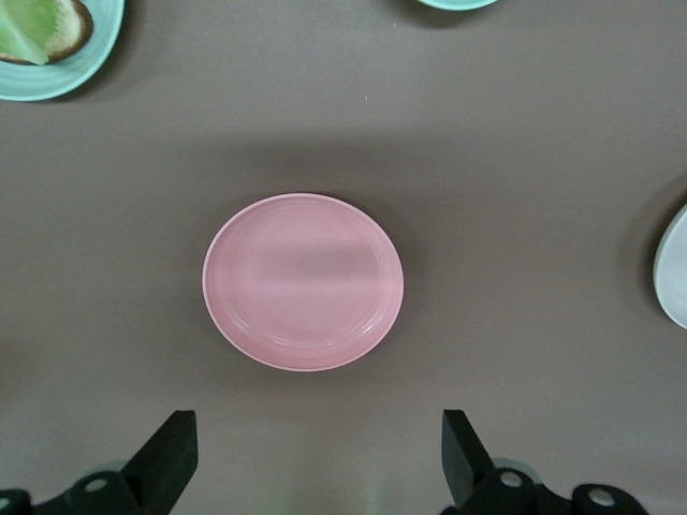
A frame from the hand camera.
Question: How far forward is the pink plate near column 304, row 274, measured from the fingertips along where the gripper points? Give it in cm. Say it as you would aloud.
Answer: Twenty-seven centimetres

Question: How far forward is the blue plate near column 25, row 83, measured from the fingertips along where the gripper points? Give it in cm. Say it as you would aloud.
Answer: Nineteen centimetres

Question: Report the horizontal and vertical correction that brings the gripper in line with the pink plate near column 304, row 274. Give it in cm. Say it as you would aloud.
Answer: Left by three centimetres, up by three centimetres

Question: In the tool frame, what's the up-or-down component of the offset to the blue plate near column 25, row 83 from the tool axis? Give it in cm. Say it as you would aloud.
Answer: Up by nineteen centimetres

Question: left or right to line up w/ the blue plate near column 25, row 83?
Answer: Left

